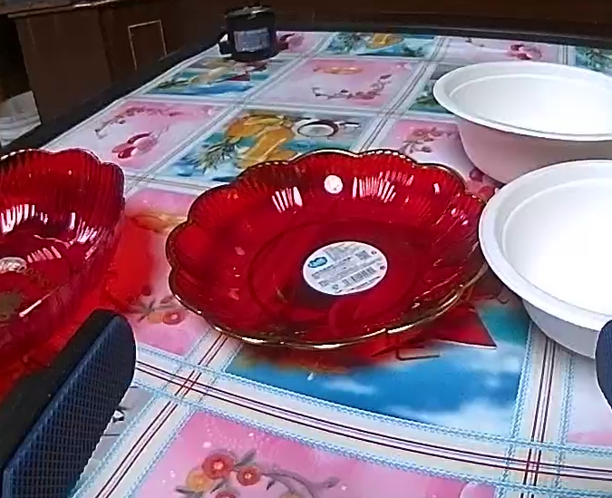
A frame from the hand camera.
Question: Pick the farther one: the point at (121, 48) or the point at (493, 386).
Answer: the point at (121, 48)

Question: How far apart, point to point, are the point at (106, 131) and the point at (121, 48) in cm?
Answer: 111.4cm

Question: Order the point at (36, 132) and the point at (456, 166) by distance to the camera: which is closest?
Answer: the point at (456, 166)

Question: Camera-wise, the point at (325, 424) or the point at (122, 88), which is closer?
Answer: the point at (325, 424)

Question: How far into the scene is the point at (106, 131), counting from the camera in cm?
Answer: 47.2cm

